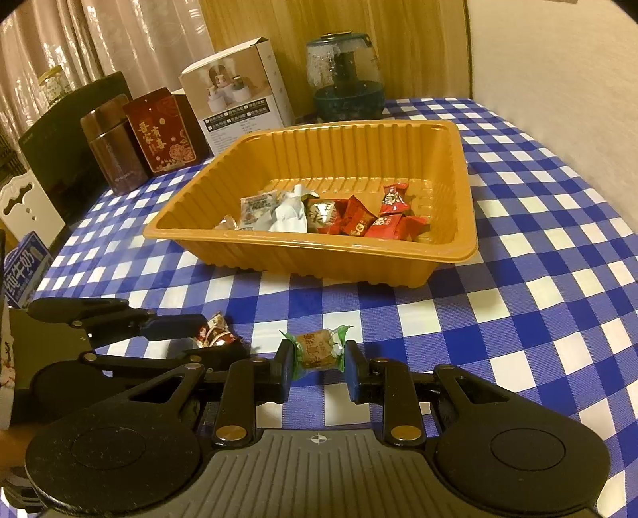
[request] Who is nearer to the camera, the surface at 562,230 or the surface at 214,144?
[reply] surface at 562,230
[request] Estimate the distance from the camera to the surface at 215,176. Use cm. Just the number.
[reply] 31.6
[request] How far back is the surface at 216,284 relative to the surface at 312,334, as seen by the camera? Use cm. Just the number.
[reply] 12.2
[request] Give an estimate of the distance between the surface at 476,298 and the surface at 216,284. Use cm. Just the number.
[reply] 22.6
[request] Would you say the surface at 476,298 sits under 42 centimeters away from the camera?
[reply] yes
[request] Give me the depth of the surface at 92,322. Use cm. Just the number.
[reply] 15.0
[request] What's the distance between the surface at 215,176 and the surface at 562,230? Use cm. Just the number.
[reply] 38.2
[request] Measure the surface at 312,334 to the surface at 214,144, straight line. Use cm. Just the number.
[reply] 43.2
